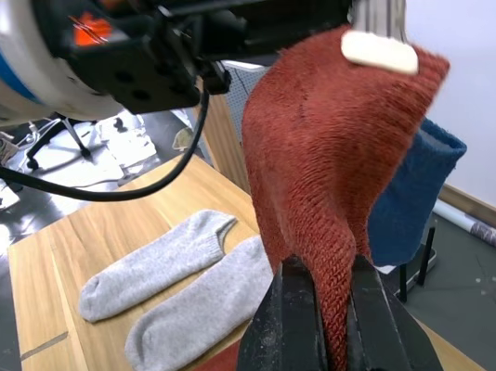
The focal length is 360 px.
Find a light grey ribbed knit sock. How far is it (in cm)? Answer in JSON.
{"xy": [189, 248], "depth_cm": 42.4}
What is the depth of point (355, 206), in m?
0.09
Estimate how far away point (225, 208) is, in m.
0.47
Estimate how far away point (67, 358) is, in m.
0.36
